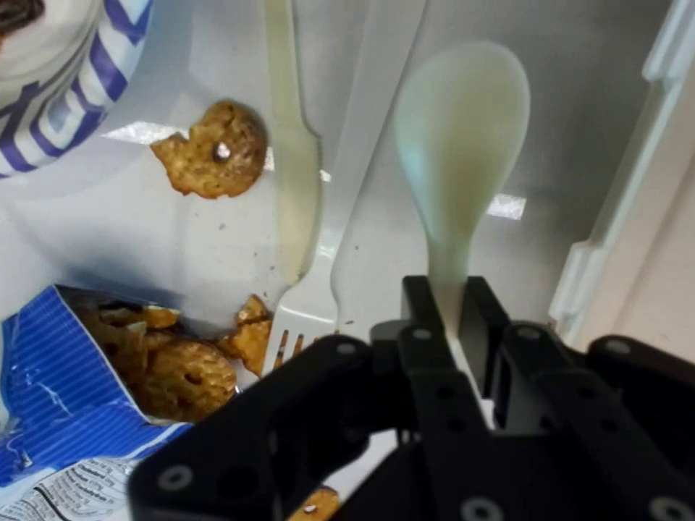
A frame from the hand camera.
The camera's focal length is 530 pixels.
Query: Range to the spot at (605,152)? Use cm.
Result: ~19.5 centimeters
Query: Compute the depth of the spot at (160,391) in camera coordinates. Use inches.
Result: ~9.1 inches
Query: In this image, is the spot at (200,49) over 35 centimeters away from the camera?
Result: no
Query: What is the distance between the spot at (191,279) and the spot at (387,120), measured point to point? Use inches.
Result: ~4.2 inches
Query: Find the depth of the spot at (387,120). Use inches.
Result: ~7.7 inches
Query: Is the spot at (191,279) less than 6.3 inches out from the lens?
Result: no
